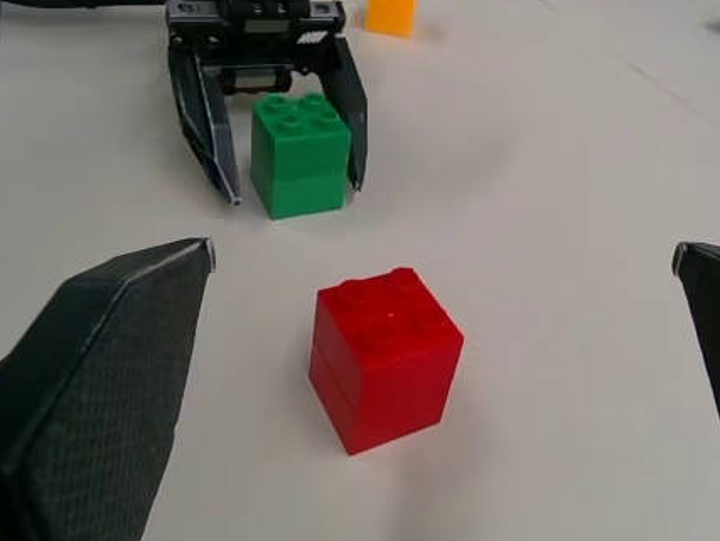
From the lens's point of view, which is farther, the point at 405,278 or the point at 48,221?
the point at 48,221

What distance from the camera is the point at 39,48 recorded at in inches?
13.41

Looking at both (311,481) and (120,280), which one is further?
(311,481)

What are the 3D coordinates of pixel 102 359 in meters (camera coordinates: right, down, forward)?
(-0.025, 0.009, 0.069)

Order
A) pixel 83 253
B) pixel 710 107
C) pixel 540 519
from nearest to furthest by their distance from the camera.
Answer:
1. pixel 540 519
2. pixel 83 253
3. pixel 710 107

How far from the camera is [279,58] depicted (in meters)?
0.290

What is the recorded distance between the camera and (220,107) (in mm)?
262

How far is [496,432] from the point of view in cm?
19.5

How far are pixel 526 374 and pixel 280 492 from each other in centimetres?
8.5

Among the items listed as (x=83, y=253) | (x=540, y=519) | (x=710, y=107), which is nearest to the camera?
(x=540, y=519)

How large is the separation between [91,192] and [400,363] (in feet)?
0.501

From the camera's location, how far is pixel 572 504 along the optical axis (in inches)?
7.05

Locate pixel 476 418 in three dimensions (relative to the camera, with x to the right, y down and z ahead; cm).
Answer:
(3.5, 4.3, 19.9)

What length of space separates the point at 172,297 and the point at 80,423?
0.027 meters

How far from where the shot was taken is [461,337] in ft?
0.573

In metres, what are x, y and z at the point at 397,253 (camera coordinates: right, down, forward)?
(0.014, -0.007, 0.252)

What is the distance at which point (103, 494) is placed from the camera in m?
0.069

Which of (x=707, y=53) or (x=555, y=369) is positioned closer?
(x=555, y=369)

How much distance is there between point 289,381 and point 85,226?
0.329 feet

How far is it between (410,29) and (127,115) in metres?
0.192

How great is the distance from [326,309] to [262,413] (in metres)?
0.037

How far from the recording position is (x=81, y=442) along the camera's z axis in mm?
65

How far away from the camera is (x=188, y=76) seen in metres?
0.263
